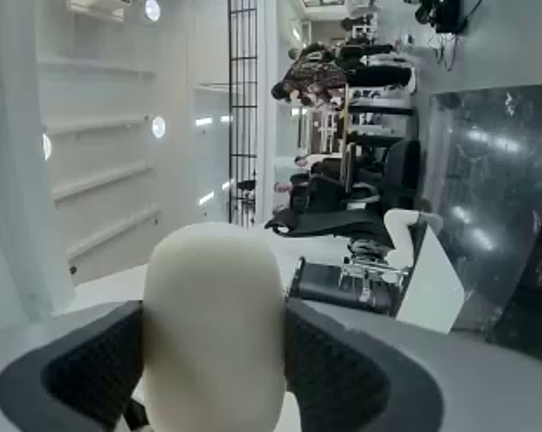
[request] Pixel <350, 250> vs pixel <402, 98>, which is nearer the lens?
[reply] pixel <402, 98>
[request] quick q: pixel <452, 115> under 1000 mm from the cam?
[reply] Yes.
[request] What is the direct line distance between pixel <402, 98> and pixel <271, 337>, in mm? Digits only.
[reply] 3422
